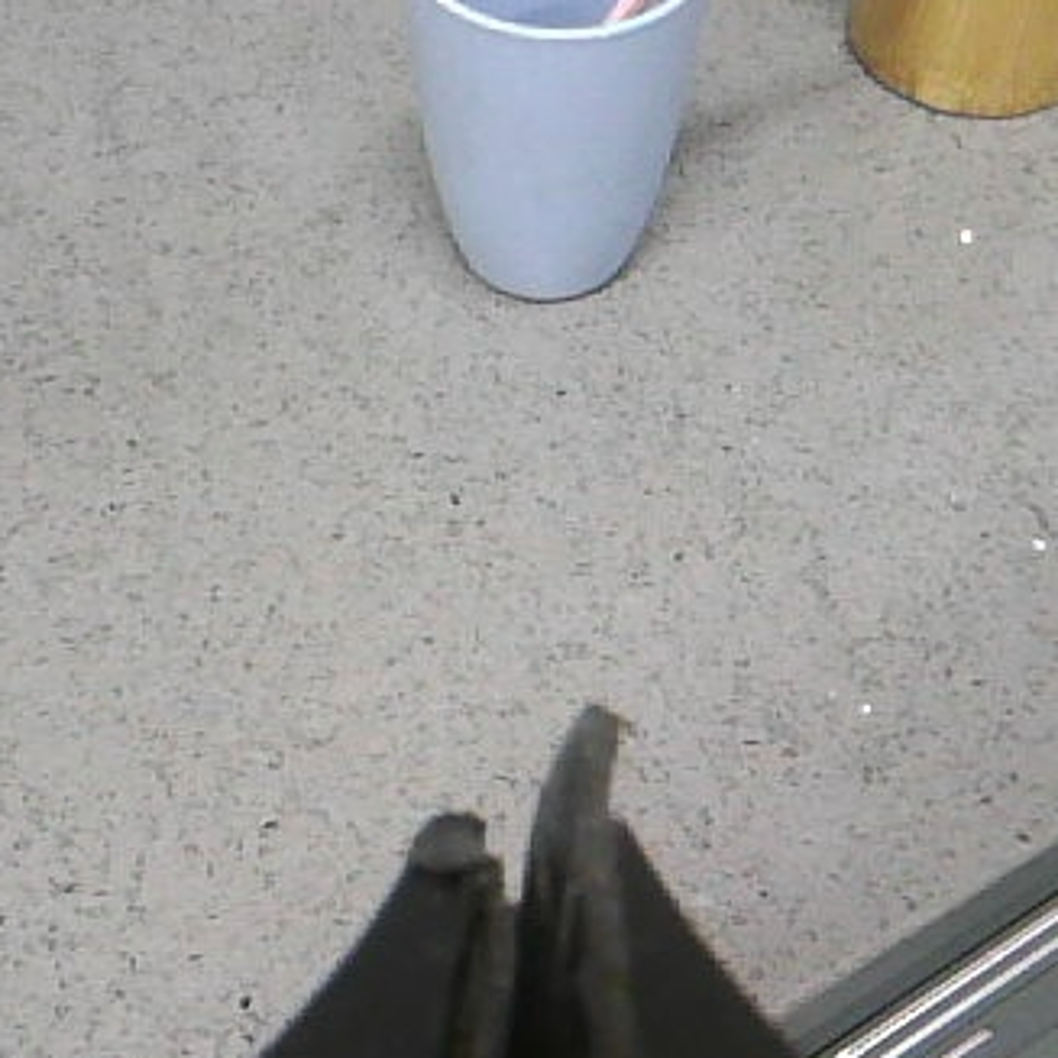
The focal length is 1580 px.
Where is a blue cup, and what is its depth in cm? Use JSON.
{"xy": [551, 105], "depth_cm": 38.4}
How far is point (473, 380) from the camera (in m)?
0.447
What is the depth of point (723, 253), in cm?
47.5
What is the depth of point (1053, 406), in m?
0.446
